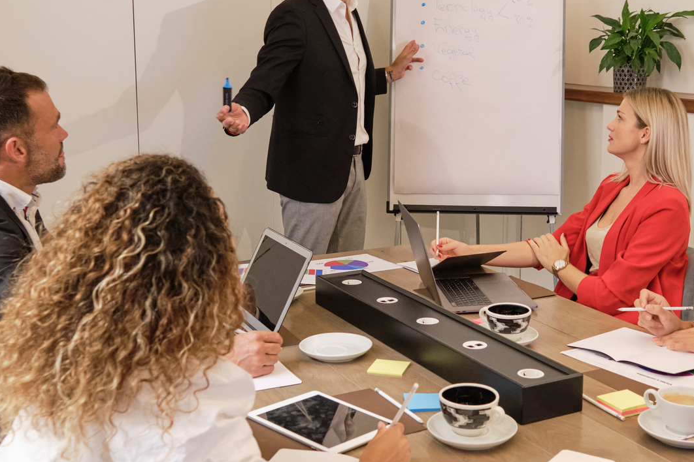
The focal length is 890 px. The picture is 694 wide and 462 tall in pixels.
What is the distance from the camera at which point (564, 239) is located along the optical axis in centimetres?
293

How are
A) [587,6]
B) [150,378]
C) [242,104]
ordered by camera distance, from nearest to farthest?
[150,378], [242,104], [587,6]

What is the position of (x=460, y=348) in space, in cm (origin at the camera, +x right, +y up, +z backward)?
(22, -23, -173)

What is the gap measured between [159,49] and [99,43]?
236 millimetres

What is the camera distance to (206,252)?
1232mm

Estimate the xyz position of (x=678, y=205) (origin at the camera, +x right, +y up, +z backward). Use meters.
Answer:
(0.96, 0.07, -2.50)

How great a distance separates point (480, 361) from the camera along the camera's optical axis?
5.40 ft

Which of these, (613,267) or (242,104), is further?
(242,104)

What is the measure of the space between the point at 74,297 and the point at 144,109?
2.75m

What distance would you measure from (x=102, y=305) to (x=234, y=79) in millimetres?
2903

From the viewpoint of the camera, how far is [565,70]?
4440mm

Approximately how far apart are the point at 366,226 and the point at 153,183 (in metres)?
3.16

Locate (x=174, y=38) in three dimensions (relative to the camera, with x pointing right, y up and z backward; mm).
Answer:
(-714, 809, -3829)

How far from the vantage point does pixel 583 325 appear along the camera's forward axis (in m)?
2.09

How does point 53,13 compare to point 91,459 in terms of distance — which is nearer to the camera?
point 91,459

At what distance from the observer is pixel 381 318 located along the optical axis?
6.57 feet

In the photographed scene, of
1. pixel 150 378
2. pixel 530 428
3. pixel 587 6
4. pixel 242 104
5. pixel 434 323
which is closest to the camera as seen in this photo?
pixel 150 378

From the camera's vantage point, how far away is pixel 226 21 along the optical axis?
390 cm

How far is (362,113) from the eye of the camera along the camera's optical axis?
3.89 metres

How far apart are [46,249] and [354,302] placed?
0.97m

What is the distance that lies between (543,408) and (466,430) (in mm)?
174

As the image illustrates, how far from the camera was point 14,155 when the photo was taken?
218cm

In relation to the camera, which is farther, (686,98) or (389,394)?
(686,98)
